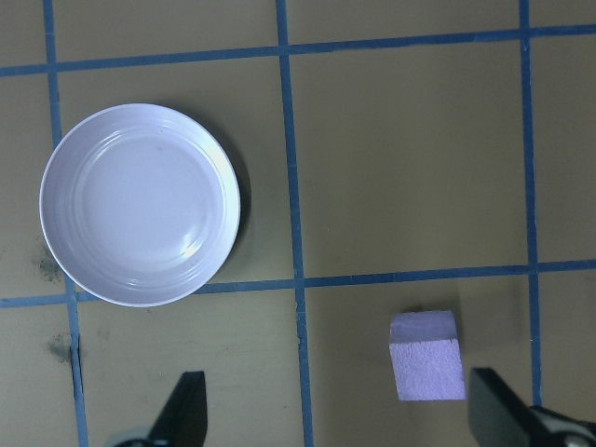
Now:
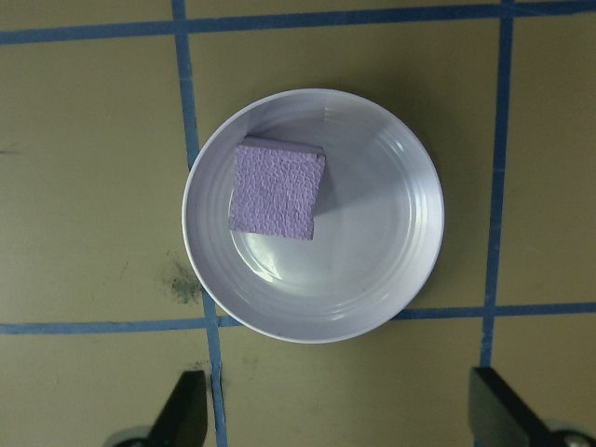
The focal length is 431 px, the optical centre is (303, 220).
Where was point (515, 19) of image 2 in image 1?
[290, 56]
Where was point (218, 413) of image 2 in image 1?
[76, 382]
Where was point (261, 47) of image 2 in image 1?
[108, 80]
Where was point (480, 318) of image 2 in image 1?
[293, 289]
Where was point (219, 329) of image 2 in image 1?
[77, 303]
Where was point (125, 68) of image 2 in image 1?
[11, 97]
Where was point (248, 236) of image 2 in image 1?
[96, 219]
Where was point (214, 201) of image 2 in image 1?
[70, 193]
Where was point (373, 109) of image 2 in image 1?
[183, 118]
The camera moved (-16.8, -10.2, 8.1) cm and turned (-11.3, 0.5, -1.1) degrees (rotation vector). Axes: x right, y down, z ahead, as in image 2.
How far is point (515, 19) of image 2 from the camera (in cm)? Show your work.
Match in image 1: (290, 56)
Lens distortion: small
Corrected for the turn = (290, 56) rotated by (11.3, -0.5, 1.1) degrees = (289, -51)
Parallax in x = 289 − 515 = -226 px
Pixels from centre = 289 − 303 = -14 px
Depth = (focal length × move right − pixels from centre × move ahead) ÷ parallax = (431 × (-16.8) − (-14) × 8.1) ÷ (-226) = (-7240.8 − (-113.4)) ÷ (-226) = -7127.4 ÷ (-226) = 31.5 cm
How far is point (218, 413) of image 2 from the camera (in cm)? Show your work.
Match in image 1: (76, 382)
Lens distortion: small
Corrected for the turn = (76, 382) rotated by (11.3, -0.5, 1.1) degrees = (81, 287)
Parallax in x = 81 − 218 = -137 px
Pixels from centre = 81 − 303 = -222 px
Depth = (focal length × move right − pixels from centre × move ahead) ÷ parallax = (431 × (-16.8) − (-222) × 8.1) ÷ (-137) = (-7240.8 − (-1798.2)) ÷ (-137) = -5442.6 ÷ (-137) = 39.7 cm
